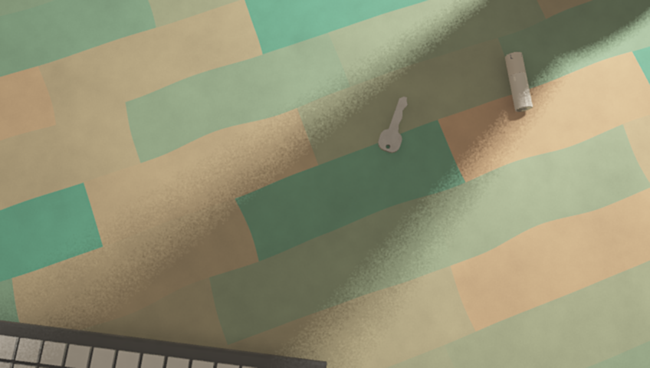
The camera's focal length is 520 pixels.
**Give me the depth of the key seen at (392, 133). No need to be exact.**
45cm.

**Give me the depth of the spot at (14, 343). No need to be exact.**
40cm.

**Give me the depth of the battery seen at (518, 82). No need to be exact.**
45cm.

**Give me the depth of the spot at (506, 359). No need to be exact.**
42cm.

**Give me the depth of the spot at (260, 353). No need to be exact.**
41cm.

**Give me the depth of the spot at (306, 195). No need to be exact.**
44cm.

